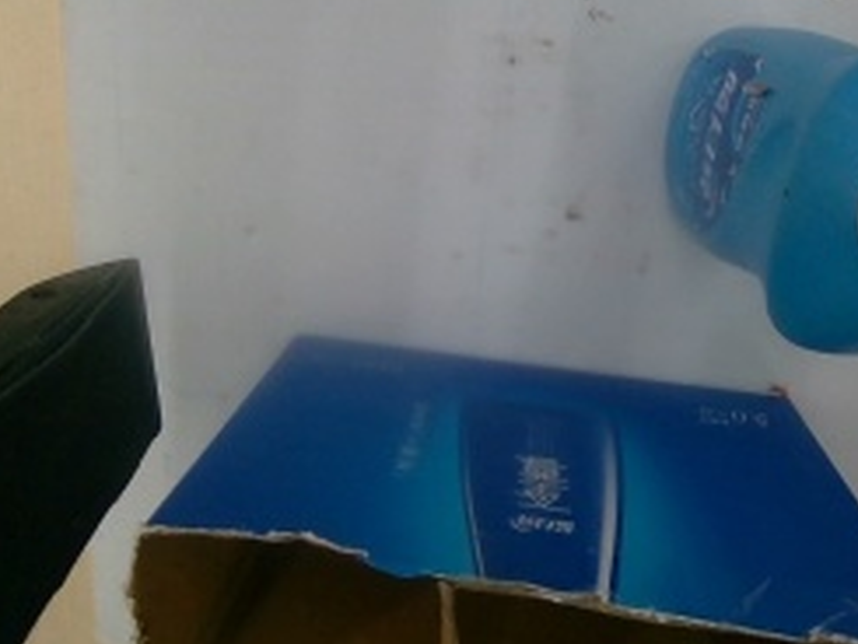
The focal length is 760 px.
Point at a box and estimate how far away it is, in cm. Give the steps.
Location: (432, 502)
Opposite edges: (173, 493), (849, 493)
Size in pixels = 849 - 173 = 676 px
Physical size: about 25.1 cm
Distance = focal length * physical size / size in pixels = 760 * 25.1 / 676 = 28.2 cm
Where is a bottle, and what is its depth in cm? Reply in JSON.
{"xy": [849, 180], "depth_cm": 17.5}
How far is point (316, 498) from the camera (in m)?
0.25
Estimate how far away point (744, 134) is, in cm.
23.5
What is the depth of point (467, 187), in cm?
35.8
